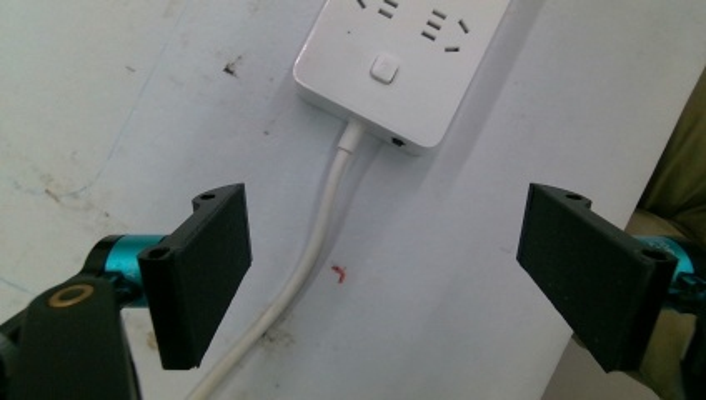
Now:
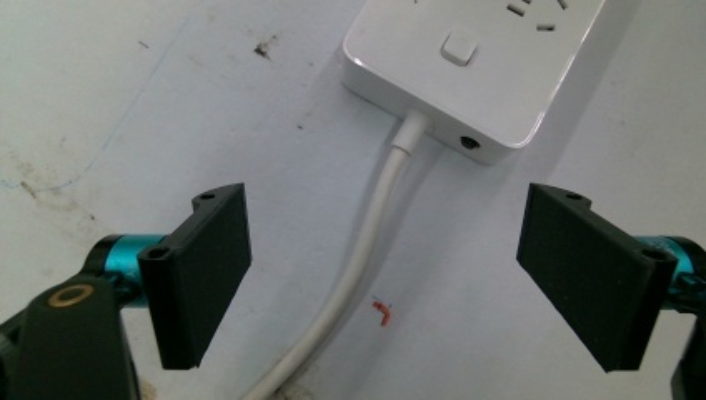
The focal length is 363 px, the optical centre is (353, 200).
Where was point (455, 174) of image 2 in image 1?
[391, 164]
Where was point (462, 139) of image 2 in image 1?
[392, 139]
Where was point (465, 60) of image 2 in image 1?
[389, 80]
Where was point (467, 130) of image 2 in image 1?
[394, 135]
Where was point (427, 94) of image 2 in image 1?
[360, 108]
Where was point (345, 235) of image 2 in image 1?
[307, 217]
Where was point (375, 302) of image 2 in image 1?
[333, 266]
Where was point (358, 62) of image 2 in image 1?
[306, 85]
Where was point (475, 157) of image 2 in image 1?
[406, 150]
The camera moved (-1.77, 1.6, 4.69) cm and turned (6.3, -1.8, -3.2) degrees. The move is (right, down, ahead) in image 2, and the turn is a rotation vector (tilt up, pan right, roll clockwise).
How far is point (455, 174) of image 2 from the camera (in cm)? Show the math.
Same point in image 1: (391, 164)
Lens distortion: small
Corrected for the turn = (391, 164) rotated by (-6.3, 1.8, 3.2) degrees = (403, 206)
Shift in x = 403 − 455 = -52 px
Pixels from centre = 403 − 353 = 50 px
Depth = (focal length × move right − pixels from centre × move ahead) / shift = (363 × (-1.77) − 50 × 4.69) / (-52) = (-642.51 − 234.5) / (-52) = -877.01 / (-52) = 16.9 cm
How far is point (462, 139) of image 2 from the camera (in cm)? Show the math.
Same point in image 1: (392, 139)
Lens distortion: small
Corrected for the turn = (392, 139) rotated by (-6.3, 1.8, 3.2) degrees = (405, 182)
Shift in x = 405 − 462 = -57 px
Pixels from centre = 405 − 353 = 52 px
Depth = (focal length × move right − pixels from centre × move ahead) / shift = (363 × (-1.77) − 52 × 4.69) / (-57) = (-642.51 − 243.88) / (-57) = -886.39 / (-57) = 15.6 cm
